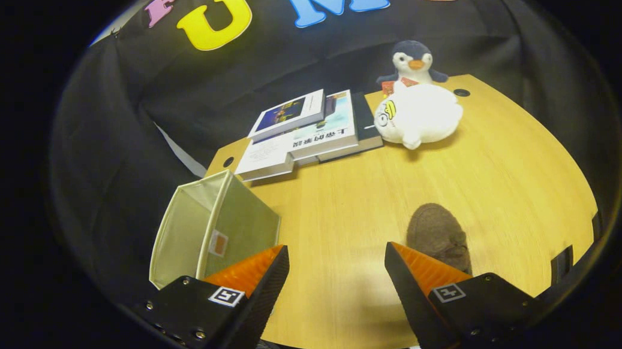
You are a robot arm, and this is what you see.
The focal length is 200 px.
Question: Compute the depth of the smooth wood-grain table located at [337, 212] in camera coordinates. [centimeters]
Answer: 37.8 centimeters

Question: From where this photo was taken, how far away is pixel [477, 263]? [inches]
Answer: 7.3 inches

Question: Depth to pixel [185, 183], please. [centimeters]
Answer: 100.7 centimeters

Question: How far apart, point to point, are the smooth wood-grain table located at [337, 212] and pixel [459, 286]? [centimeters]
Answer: 32.2 centimeters

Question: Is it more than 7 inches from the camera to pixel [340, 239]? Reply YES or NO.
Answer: YES

